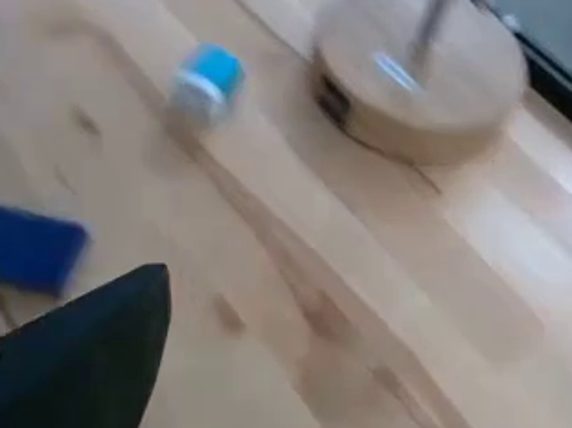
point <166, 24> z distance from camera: 40 cm
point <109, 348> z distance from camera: 9 cm
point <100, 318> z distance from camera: 9 cm
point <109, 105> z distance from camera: 36 cm
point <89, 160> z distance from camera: 34 cm
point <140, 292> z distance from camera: 10 cm
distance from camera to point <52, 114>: 35 cm
